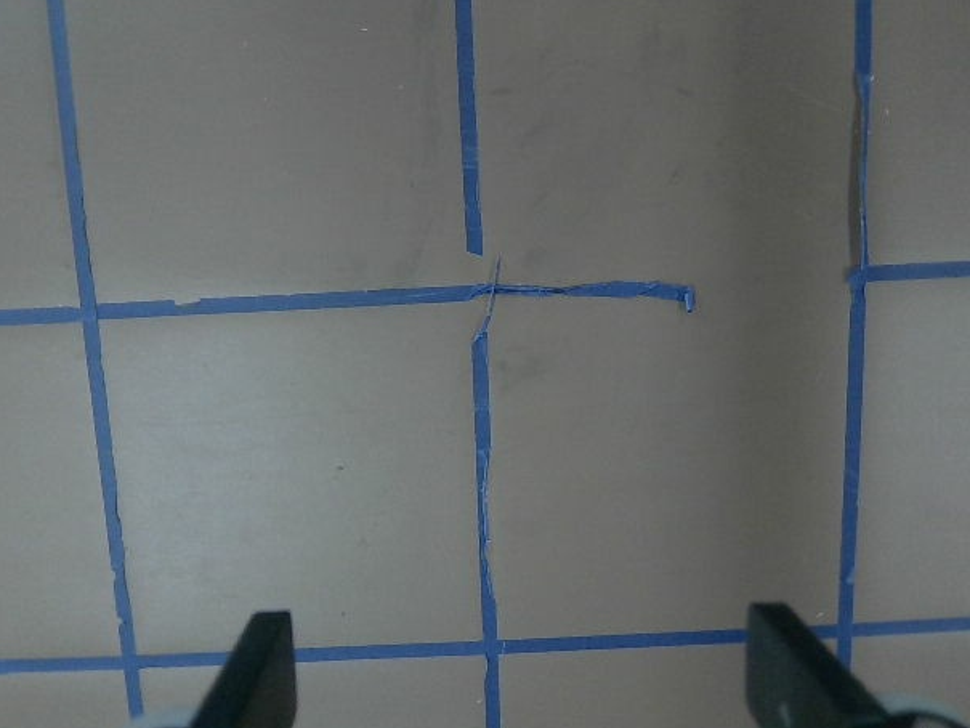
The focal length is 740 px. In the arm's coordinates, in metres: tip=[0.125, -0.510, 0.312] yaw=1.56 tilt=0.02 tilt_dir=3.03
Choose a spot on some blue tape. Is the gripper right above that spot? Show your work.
Blue tape: at (80, 222)
Where the gripper would land: (482, 404)
Gap right in the image ≈ -0.247 m
Gap up in the image ≈ 0.121 m
Image right, in the arm's axes = (cos(yaw), sin(yaw)) = (cos(1.56), sin(1.56)) = (0.011, 1.000)
Image up, in the arm's axes = (-sin(yaw), cos(yaw)) = (-1.000, 0.011)
Move = gap right · image right + gap up · image up = -0.247 · (0.011, 1.000) + 0.121 · (-1.000, 0.011) = (-0.124, -0.246) m
Target = tip + move = (0.125, -0.510) + (-0.124, -0.246) = (0.001, -0.756) m
Length of the move = √((-0.124)² + (-0.246)²) = 0.275 m
Lined up (within 0.02 m)? 0.275 ≥ 0.02, so no
